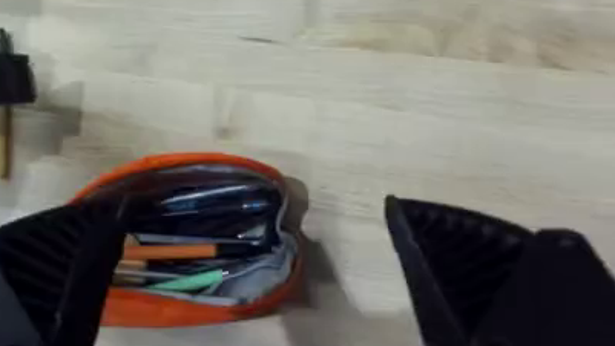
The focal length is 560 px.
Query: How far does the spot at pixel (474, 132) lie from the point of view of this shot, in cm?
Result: 42.4 cm
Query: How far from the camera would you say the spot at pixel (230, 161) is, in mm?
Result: 361 mm
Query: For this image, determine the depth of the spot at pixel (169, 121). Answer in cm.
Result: 46.8 cm
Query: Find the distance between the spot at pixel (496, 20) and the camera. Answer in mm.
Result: 439 mm
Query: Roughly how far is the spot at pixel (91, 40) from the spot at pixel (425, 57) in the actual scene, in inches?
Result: 11.7 in
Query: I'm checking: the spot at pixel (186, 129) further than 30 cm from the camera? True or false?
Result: true
